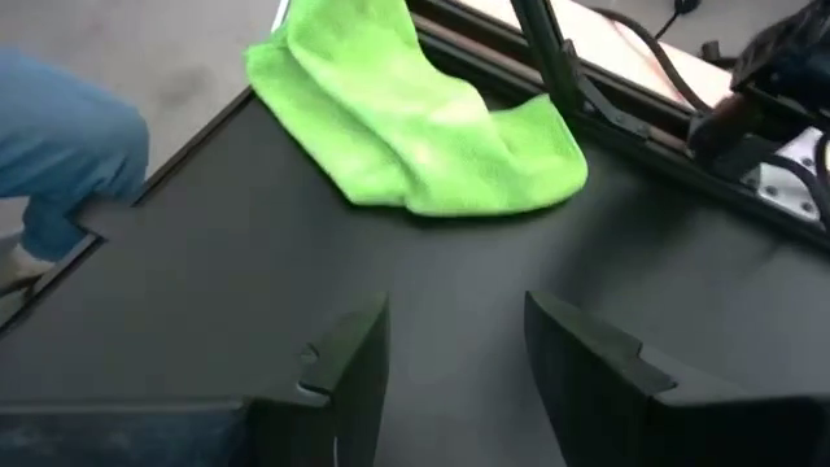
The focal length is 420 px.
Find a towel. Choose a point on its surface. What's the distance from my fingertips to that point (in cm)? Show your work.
Where the fingertips would meet: pixel (456, 306), depth ≈ 10.9 cm
Towel: pixel (415, 123), depth ≈ 28.5 cm
Ahead = object depth - fingertip depth = 28.5 - 10.9 = 17.6 cm
Right of the fingertips ≈ -1.0 cm
Down from the fingertips ≈ -9.4 cm
Total distance = √(ahead² + right² + down²) = √(17.6² + (-1.0)² + (-9.4)²) = 20.0 cm
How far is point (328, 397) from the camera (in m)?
0.063
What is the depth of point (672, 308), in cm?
30.1
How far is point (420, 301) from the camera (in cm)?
27.5
